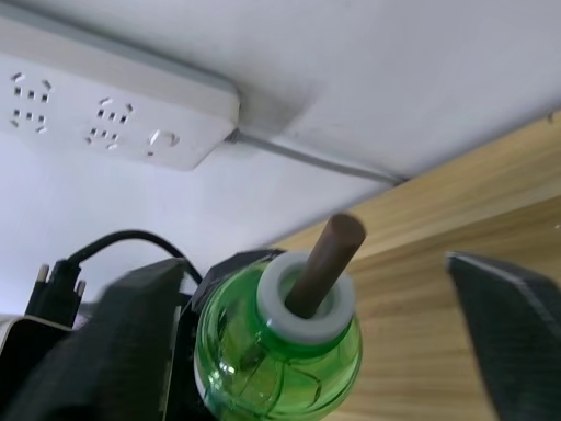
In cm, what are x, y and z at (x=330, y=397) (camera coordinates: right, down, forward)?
(1.4, 5.1, 11.6)

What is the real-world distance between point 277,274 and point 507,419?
0.190 feet

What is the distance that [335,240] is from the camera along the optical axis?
89 mm

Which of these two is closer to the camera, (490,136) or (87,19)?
(87,19)

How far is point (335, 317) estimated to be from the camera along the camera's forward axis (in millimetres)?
107

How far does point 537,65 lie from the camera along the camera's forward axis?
0.243 metres

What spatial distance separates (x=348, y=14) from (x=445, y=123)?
0.126 m

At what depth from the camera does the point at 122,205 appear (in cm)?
45.8

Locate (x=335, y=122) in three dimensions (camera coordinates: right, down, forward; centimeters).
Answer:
(3.9, -6.2, 30.4)

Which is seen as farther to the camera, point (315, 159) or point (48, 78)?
point (315, 159)

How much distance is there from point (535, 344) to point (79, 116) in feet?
0.827

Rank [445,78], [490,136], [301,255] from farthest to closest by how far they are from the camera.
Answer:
1. [490,136]
2. [445,78]
3. [301,255]

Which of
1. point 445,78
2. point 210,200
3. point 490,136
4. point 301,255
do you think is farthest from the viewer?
point 210,200

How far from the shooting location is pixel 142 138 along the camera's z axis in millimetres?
274

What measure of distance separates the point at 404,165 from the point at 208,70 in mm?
187

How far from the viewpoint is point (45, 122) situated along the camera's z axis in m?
0.253

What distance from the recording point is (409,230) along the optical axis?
0.338 metres

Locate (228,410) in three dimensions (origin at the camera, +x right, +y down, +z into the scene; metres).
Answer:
(-0.015, 0.058, 0.121)

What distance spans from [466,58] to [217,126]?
0.149 metres

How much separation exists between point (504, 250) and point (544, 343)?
0.220 metres

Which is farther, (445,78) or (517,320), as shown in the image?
(445,78)

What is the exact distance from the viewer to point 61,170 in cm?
37.9

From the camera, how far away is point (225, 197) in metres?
0.434
